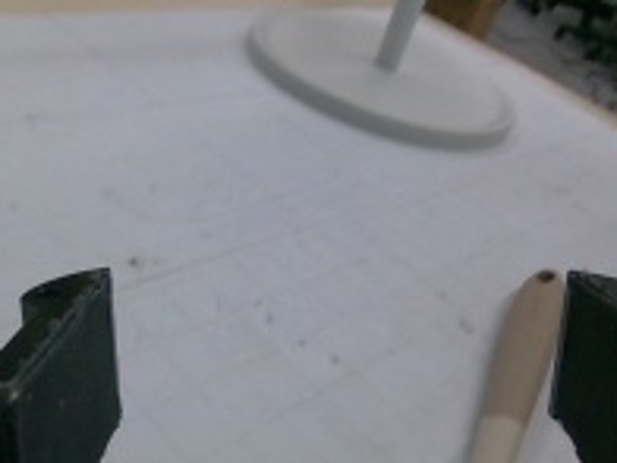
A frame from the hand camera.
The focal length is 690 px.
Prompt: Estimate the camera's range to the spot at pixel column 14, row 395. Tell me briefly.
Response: About 0.066 m.

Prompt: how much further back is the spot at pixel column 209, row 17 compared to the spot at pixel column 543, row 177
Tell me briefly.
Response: Around 0.073 m, I think.

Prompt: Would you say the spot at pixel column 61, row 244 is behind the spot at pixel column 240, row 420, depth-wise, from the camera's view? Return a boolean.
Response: True

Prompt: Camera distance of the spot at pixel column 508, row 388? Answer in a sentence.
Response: It's 0.272 m away.

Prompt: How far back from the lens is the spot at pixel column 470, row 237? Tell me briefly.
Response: 0.374 m or so.

